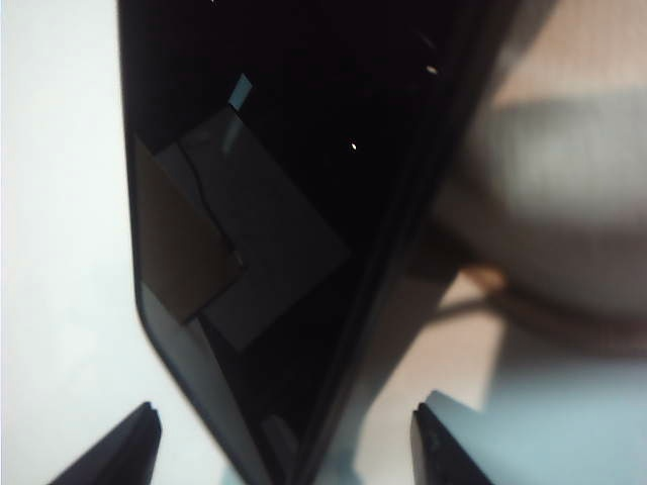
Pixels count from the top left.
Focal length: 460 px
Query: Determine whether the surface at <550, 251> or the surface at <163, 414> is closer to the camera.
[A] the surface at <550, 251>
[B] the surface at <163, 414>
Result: A
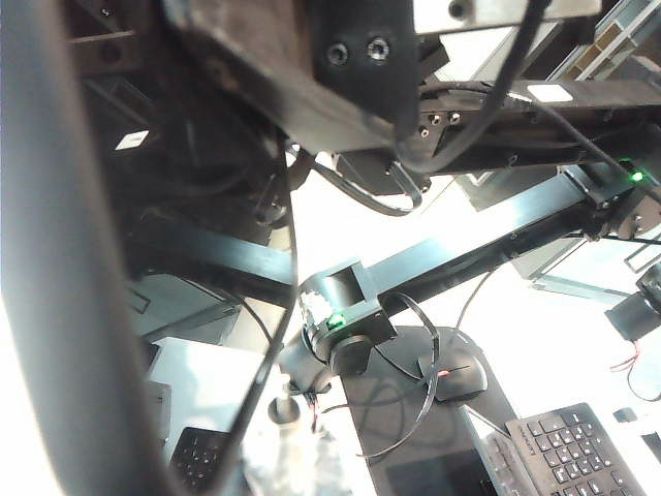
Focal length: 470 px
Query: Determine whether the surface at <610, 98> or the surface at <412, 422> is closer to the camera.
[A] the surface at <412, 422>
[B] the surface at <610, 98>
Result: B
